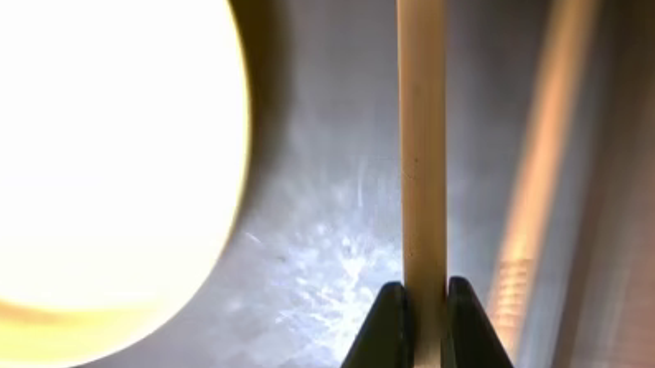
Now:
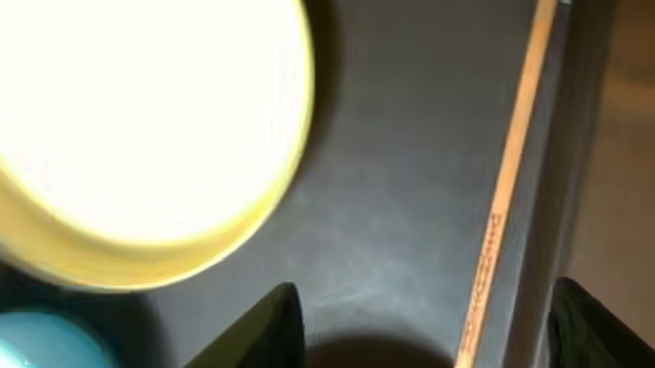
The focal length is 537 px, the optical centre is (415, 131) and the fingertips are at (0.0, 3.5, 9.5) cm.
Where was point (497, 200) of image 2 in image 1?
[522, 240]
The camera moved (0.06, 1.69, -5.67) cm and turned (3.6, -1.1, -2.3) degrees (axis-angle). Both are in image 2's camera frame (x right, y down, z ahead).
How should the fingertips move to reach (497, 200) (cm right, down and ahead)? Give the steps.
In image 1: (522, 240)
Lens distortion: small
Corrected for the turn = (522, 240) rotated by (-3.6, 1.1, 2.3) degrees = (529, 281)
Shift in y = 281 - 200 = 81 px
Pixels from centre = 281 - 131 = 150 px
Depth = (focal length × move down - pixels from centre × move ahead) / shift = (537 × 1.69 - 150 × (-5.67)) / 81 = (907.53 - (-850.5)) / 81 = 1758.03 / 81 = 21.7 cm
Right of the camera = (x - centre x) × depth / focal length = (497 - 415) × 21.7 / 537 = 3.3 cm
Down from the camera = (y - centre y) × depth / focal length = (200 - 131) × 21.7 / 537 = 2.8 cm
Offset = (right, down, depth) - fingertips = (3.3, 2.8, 21.7) - (0.0, 3.5, 9.5) = (3.3, -0.7, 12.2) cm
Between the fingers? no
